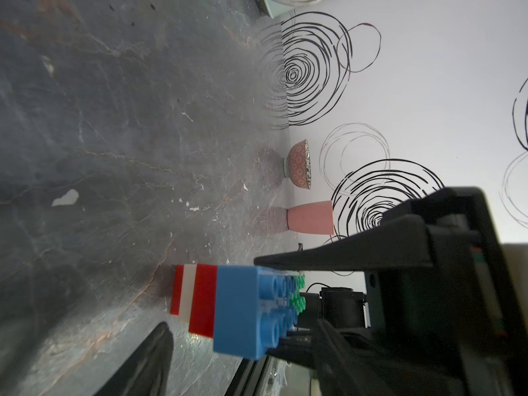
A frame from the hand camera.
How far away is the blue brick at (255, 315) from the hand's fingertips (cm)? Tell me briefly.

The distance separating the blue brick at (255, 315) from the fingertips is 1.5 cm.

